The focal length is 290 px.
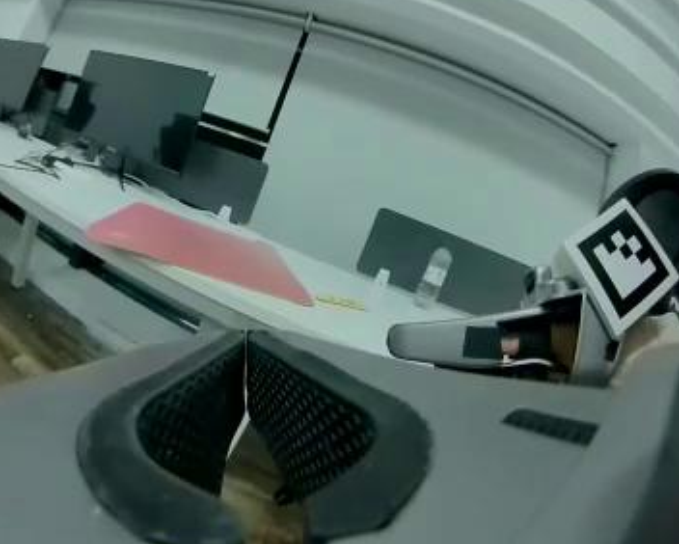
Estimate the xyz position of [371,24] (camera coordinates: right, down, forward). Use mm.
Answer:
(219, -1062, 1029)

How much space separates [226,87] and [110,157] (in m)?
0.646

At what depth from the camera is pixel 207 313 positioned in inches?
18.66

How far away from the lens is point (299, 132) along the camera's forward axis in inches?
46.54

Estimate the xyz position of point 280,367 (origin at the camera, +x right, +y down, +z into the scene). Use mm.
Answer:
(-18, 32, 97)

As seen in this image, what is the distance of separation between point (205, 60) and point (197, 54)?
0.062 metres

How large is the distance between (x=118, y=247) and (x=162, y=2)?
1.603 meters

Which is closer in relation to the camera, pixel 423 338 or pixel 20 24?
pixel 423 338

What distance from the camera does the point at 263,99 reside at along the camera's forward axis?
1.139m

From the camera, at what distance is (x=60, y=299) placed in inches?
42.03

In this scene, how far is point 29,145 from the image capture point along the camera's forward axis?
0.626 metres

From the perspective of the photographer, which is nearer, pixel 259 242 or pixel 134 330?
pixel 259 242

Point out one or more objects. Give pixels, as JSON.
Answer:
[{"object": "pink desk mat", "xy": [201, 247]}]

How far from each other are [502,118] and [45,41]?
281.7 cm

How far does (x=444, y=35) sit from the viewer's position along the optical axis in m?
0.999

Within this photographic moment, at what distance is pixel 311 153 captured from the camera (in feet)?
3.957

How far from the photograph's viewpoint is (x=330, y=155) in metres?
1.216
